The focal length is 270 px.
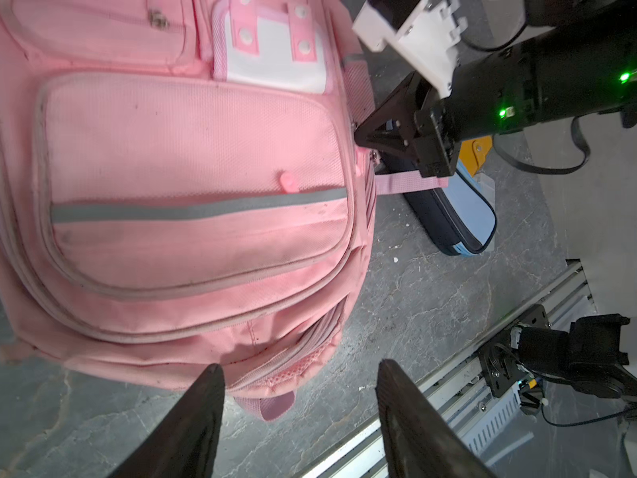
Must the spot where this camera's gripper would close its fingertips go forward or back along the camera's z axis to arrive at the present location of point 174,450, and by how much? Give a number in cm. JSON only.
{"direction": "back", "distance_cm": 3.5}

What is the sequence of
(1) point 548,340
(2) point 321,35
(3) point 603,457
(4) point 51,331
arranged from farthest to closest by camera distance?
(3) point 603,457 → (1) point 548,340 → (2) point 321,35 → (4) point 51,331

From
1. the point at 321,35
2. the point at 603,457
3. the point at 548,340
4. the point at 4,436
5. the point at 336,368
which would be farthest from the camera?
the point at 603,457

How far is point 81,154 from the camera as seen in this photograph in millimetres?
149

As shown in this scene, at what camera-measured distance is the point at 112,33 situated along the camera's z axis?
163 millimetres

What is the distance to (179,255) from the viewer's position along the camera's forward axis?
0.170 m

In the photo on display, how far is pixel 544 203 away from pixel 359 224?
0.546 m

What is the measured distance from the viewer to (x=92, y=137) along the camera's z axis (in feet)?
0.498

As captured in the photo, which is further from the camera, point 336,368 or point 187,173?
point 336,368

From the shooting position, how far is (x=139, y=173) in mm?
164

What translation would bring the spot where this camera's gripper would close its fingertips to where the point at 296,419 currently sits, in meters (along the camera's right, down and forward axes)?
(-0.017, 0.127, 0.188)

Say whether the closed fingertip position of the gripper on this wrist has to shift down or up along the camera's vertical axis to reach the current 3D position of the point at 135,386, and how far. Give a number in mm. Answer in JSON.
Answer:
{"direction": "down", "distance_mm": 69}

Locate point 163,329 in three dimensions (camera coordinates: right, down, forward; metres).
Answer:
(-0.101, 0.054, 0.170)

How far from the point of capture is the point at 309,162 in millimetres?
233

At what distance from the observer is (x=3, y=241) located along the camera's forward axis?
0.135m

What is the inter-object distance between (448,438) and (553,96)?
0.703ft

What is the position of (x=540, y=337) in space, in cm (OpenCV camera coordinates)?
(32.9, 13.6, 42.7)

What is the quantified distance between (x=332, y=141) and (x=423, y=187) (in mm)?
162

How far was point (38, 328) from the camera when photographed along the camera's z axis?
0.458ft

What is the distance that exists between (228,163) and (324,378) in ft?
0.779

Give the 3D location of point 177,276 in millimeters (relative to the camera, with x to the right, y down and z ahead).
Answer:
(-92, 22, 169)

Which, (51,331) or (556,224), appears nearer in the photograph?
(51,331)

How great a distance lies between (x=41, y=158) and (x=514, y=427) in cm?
63.4

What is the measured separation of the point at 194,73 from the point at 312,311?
19.9 centimetres

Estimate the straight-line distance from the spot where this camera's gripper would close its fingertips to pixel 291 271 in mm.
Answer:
123

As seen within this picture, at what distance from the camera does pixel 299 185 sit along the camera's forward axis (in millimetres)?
223

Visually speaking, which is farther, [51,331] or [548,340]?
[548,340]
